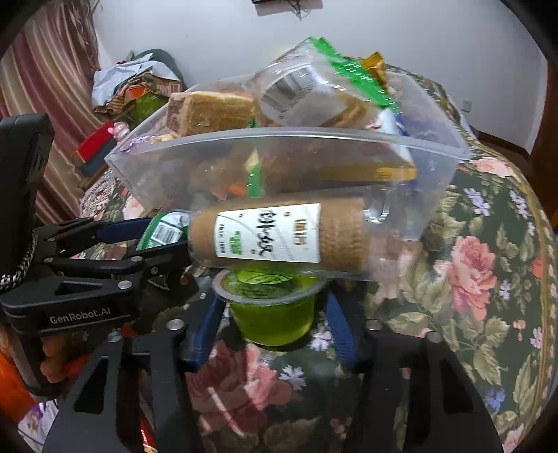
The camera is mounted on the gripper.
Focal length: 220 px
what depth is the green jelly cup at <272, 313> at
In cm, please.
8.8 cm.

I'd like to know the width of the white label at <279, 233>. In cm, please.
2.4 cm.

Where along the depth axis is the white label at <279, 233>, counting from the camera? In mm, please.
92 mm.

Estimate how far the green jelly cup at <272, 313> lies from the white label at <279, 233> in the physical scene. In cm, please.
3.5 cm.

